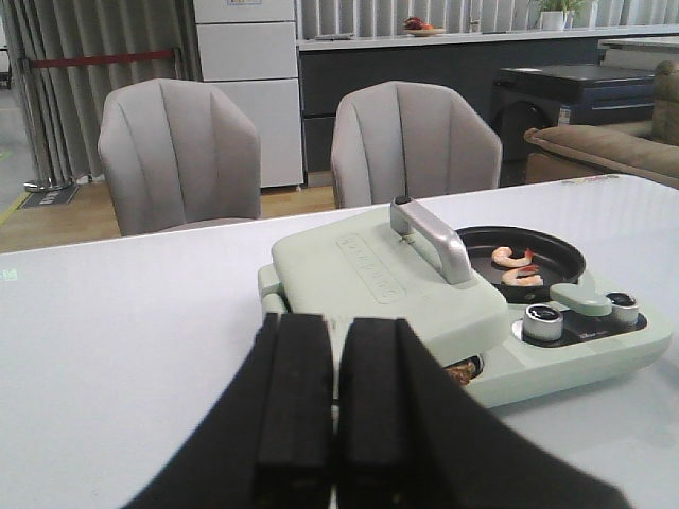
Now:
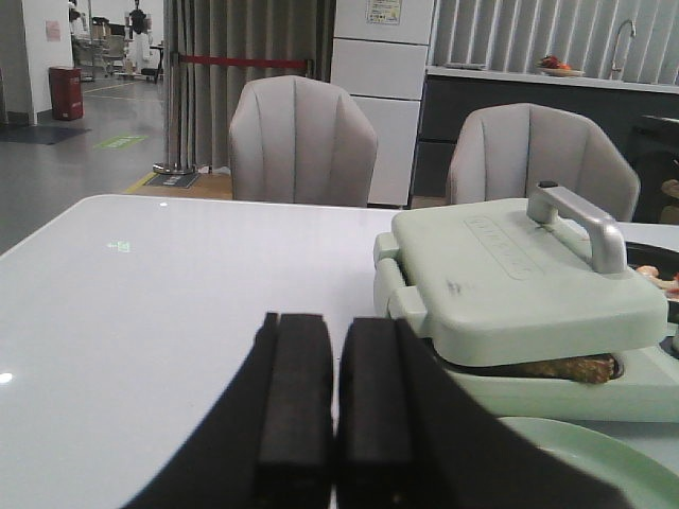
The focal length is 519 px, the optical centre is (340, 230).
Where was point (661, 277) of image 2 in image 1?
[514, 256]
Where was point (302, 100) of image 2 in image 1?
[173, 103]
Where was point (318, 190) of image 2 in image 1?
[208, 193]
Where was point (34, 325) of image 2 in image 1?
out of view
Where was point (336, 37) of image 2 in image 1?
[199, 23]
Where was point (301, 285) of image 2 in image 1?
[195, 326]
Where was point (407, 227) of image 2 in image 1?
[286, 256]
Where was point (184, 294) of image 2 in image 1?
[71, 365]
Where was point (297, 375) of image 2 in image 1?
on the gripper
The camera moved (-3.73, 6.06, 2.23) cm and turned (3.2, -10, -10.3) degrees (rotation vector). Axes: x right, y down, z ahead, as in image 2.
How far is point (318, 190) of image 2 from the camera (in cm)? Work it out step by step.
Match in image 1: (208, 193)
Lens distortion: small
With the camera's turn undone = (208, 193) rotated by (-3.2, 10, 10.3) degrees = (307, 208)
Shift in y = 208 - 190 = 18 px
Pixels from centre = 208 - 230 = -22 px
Depth = (focal length * move down - pixels from centre * move ahead) / shift = (519 * 6.06 - (-22) * 2.23) / 18 = (3145.14 - (-49.06)) / 18 = 3194.2 / 18 = 177.5 cm
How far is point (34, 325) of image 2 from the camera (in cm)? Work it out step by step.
Match in image 1: out of view, so can't triangulate
Estimated depth ~ 48.8 cm
